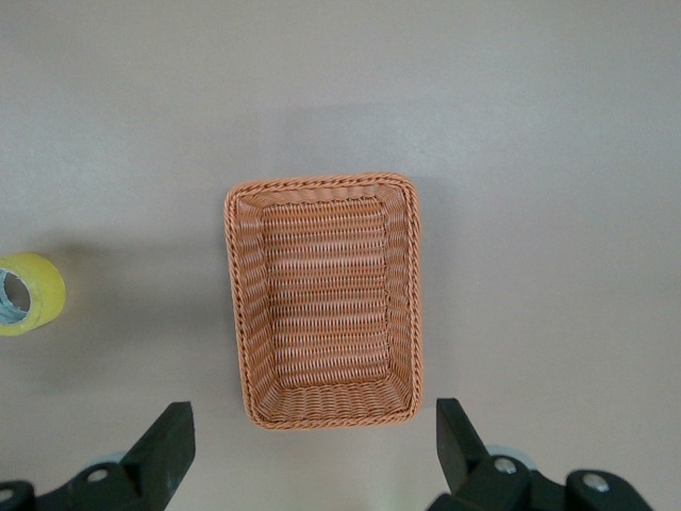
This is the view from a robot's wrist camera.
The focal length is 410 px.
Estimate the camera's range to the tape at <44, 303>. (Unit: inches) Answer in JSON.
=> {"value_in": 21.9}
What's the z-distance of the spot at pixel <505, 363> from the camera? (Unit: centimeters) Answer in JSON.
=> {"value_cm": 60.9}
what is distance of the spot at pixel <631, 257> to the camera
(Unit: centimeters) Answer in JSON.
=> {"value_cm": 57.9}
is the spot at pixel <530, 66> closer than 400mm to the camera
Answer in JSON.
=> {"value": false}
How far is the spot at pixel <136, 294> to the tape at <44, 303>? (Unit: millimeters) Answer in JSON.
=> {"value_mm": 115}
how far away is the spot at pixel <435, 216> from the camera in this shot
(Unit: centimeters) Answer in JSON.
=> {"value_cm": 57.3}
